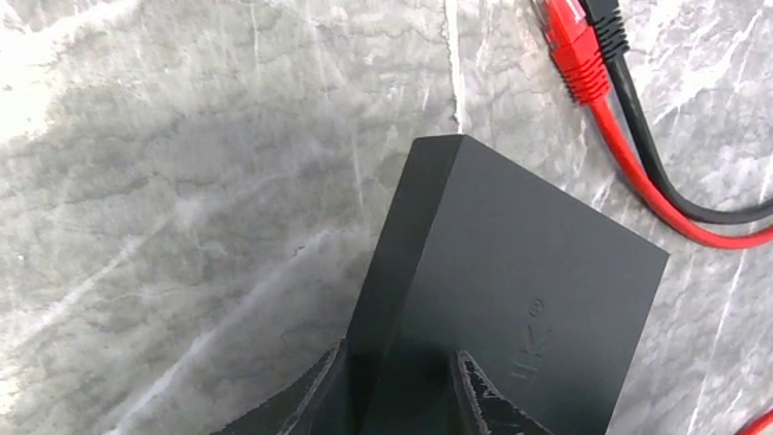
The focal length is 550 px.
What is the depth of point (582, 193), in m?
0.20
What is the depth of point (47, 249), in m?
0.12
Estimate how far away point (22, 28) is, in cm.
10.9
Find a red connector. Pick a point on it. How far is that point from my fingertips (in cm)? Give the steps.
Where the fingertips would meet: at (401, 362), depth ≈ 14.9 cm
Red connector: at (571, 38), depth ≈ 17.1 cm
Forward = object depth - fingertip depth = 17.1 - 14.9 = 2.2 cm
Right of the fingertips ≈ 5.3 cm
Down from the fingertips ≈ -10.0 cm
Distance = √(forward² + right² + down²) = √(2.2² + 5.3² + (-10.0)²) = 11.5 cm
